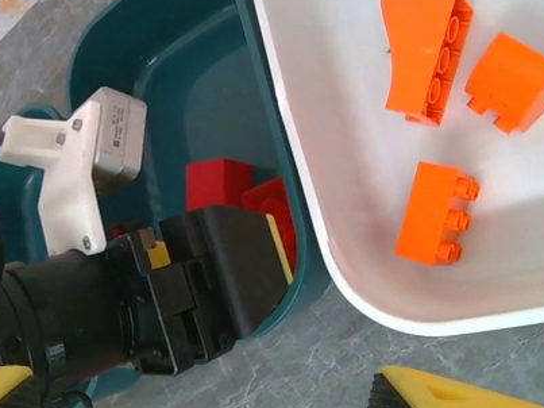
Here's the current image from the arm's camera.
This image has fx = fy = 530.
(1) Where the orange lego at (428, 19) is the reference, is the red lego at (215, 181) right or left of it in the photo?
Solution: Left
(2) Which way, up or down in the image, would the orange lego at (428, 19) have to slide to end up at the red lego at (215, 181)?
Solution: Down
